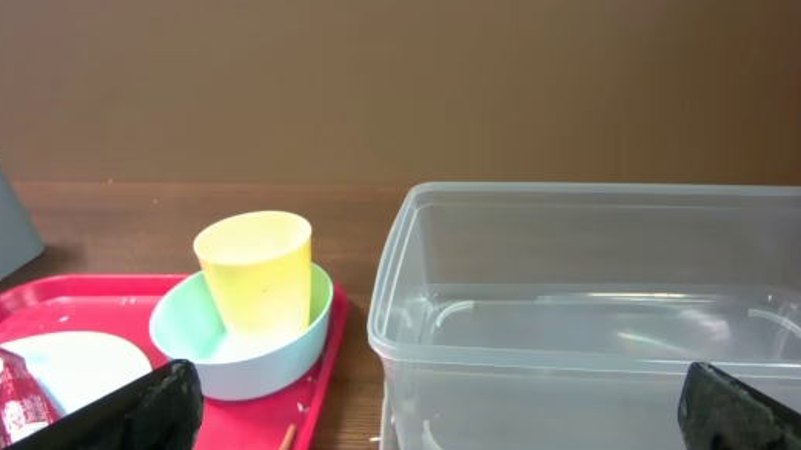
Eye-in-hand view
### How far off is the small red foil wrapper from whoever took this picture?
283 mm

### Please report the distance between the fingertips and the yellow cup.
272 mm

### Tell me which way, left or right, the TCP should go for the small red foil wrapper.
Left

